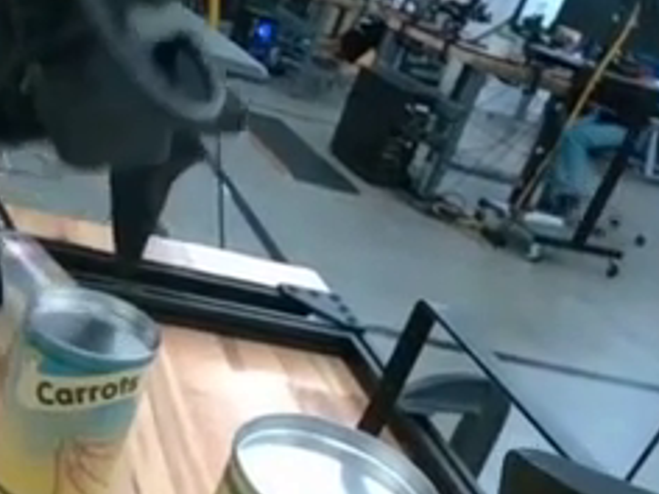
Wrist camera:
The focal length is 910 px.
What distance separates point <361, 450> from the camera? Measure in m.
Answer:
About 0.298 m.
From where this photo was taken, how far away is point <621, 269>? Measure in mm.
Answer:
Its depth is about 4589 mm.
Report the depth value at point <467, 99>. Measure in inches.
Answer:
Depth: 169.7 in.
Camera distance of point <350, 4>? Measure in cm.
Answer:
Roughly 494.9 cm from the viewpoint.
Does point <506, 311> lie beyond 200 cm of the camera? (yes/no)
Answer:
yes
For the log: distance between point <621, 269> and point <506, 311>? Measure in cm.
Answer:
The distance is about 131.6 cm.
